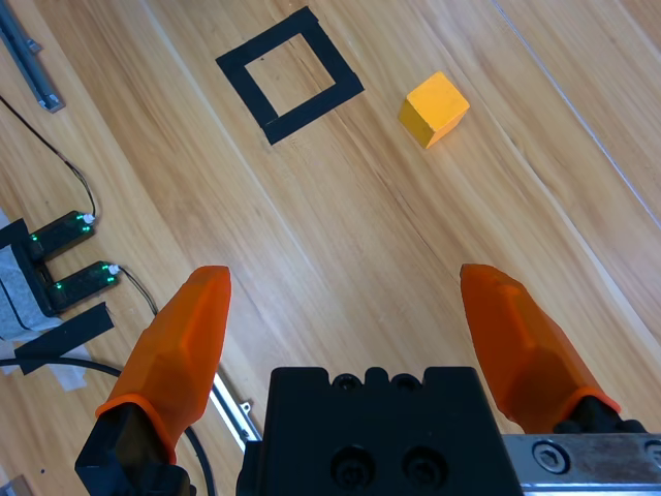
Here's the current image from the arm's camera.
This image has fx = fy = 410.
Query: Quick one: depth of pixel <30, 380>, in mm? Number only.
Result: 351
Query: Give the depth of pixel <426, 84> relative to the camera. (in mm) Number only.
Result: 337
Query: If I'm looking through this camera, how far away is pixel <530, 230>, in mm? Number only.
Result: 363
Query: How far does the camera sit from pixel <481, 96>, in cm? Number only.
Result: 37.7
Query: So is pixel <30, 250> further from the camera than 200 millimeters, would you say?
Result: yes
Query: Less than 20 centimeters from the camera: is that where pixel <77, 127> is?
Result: no
